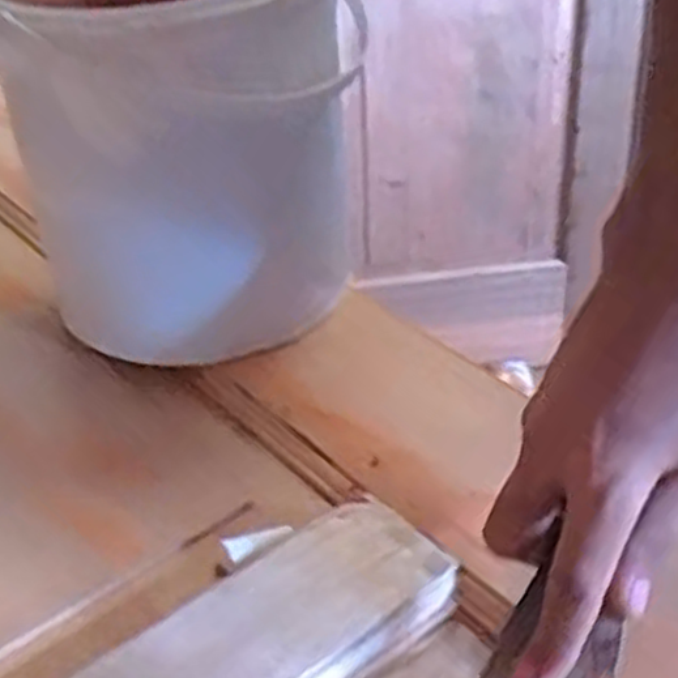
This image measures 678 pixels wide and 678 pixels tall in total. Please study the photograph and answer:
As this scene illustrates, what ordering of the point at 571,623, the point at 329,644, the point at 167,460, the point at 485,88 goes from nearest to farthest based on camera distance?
the point at 571,623, the point at 329,644, the point at 167,460, the point at 485,88

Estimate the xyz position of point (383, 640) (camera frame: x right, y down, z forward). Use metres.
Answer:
(0.017, 0.118, 0.382)

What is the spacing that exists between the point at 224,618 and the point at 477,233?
4.679 feet

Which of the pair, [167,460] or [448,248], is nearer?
[167,460]

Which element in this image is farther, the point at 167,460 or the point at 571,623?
the point at 167,460

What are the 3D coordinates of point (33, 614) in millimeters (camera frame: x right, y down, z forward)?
(-130, 118, 409)

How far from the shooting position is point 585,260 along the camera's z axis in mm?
1807

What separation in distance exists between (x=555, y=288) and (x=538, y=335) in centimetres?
9.4

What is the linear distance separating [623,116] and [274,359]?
1.36m

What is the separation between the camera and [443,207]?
1692 millimetres

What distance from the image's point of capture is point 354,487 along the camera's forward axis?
444mm

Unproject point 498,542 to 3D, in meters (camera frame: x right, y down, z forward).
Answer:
(0.060, 0.077, 0.371)

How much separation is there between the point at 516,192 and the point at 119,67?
1.40 meters

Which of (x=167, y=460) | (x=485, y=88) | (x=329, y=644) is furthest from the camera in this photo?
(x=485, y=88)

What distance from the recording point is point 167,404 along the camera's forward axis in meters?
0.51

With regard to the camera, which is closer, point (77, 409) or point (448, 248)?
point (77, 409)

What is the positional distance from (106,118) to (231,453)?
0.17 m

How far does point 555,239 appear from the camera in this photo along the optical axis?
5.966 feet

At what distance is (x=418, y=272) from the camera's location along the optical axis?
1.71 m

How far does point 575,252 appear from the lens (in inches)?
71.16

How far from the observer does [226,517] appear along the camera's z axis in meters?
0.44

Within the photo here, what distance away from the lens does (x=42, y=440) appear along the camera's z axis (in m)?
0.51

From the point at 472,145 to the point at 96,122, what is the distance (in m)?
1.29
